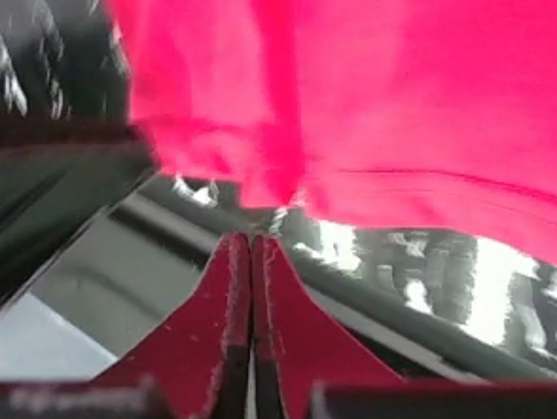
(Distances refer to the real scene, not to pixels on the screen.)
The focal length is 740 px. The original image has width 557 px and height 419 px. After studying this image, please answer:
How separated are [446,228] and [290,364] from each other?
0.156 metres

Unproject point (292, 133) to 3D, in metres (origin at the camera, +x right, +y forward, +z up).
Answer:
(0.004, 0.233, 0.024)

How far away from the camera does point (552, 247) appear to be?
197mm

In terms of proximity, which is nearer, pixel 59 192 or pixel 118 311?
pixel 59 192

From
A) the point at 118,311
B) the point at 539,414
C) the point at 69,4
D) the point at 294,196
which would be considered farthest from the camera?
the point at 118,311

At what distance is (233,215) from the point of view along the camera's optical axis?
301 millimetres

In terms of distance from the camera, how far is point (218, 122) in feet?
0.833

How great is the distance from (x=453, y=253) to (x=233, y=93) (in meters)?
0.086

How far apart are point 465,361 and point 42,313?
339 millimetres

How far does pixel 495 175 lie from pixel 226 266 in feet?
0.322

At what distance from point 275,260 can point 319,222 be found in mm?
142

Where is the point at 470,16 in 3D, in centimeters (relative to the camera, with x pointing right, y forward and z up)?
(4.6, 17.5, 4.6)

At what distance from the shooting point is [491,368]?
24.9 cm

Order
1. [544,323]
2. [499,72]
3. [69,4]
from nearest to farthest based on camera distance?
[499,72], [544,323], [69,4]

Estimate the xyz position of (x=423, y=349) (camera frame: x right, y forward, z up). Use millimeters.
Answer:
(51, 269, -49)

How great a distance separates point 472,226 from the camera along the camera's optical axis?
210 millimetres

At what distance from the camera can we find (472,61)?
18.1 cm

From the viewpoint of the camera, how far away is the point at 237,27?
0.222 metres

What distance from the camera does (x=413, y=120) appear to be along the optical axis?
0.658 ft

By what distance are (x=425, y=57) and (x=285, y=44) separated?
4.6 cm

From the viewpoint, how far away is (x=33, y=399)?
3.5 centimetres

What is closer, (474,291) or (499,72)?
(499,72)

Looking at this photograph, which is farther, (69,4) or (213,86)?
(69,4)
